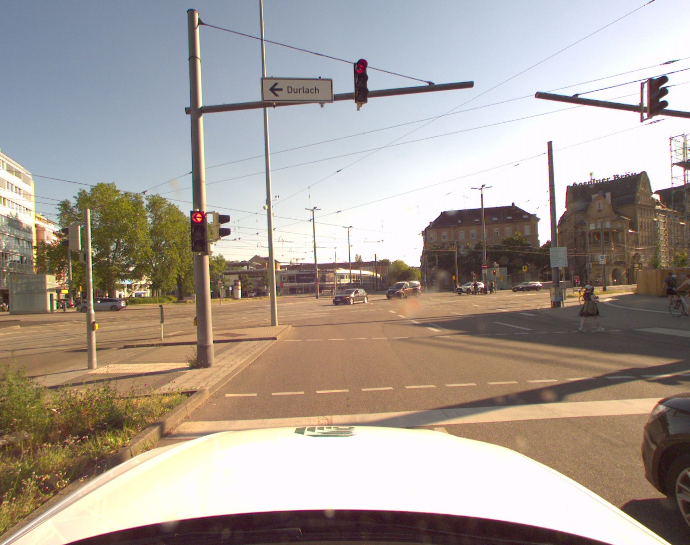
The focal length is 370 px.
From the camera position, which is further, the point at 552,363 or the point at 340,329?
the point at 340,329

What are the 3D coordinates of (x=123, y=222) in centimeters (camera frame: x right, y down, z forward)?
(-3472, -765, 5548)

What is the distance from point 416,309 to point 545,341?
13838mm

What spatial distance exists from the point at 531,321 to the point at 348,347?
1040cm

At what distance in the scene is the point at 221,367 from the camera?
7.22m

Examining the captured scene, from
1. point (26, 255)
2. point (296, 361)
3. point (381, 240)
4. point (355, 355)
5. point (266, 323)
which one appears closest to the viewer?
point (296, 361)

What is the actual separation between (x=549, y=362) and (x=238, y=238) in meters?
23.0

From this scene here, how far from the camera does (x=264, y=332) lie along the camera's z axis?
1249 cm

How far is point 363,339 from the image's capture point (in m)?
11.4

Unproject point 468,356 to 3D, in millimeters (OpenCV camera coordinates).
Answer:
(2754, 1874, 8431)

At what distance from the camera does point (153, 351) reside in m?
9.68

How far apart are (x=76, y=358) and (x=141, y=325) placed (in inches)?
411

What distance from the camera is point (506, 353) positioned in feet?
28.7

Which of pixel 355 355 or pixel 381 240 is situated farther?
pixel 381 240

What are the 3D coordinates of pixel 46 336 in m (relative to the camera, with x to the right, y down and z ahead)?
(-12.71, 2.68, 14.68)

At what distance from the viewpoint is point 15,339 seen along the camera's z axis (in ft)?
45.1

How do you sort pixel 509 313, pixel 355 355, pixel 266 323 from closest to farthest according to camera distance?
pixel 355 355
pixel 266 323
pixel 509 313

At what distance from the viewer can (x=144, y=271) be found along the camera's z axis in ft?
200

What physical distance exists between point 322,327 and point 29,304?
39420 millimetres

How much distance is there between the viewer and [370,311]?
78.9ft

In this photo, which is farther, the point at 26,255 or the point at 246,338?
the point at 26,255

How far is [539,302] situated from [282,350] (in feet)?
86.9

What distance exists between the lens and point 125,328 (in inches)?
665
